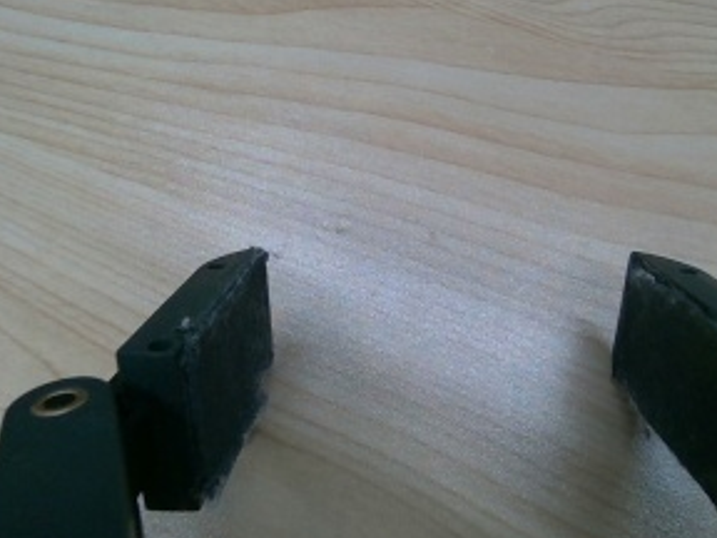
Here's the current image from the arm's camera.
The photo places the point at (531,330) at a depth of 10.5 centimeters.
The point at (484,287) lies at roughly 11.0 centimeters from the camera.
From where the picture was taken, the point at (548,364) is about 10.2 centimeters away.
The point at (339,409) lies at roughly 10.0 centimeters from the camera.
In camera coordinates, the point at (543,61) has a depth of 14.1 centimeters.
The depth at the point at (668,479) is 9.0 centimeters.
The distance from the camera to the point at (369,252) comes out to 11.6 centimeters.
